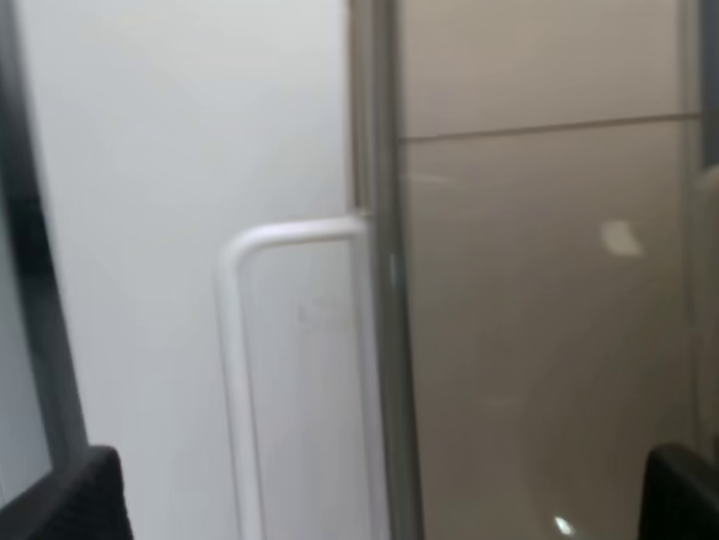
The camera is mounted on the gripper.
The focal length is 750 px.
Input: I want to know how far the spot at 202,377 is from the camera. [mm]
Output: Approx. 323 mm.
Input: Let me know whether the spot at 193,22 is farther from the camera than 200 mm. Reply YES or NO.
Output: YES.
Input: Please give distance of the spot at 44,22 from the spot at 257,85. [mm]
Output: Approx. 85 mm.
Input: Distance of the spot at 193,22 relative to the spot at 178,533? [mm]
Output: Approx. 217 mm.
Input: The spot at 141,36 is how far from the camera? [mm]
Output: Approx. 300 mm.
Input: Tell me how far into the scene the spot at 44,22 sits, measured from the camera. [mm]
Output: Approx. 297 mm.
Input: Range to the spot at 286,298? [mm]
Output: Approx. 320 mm.
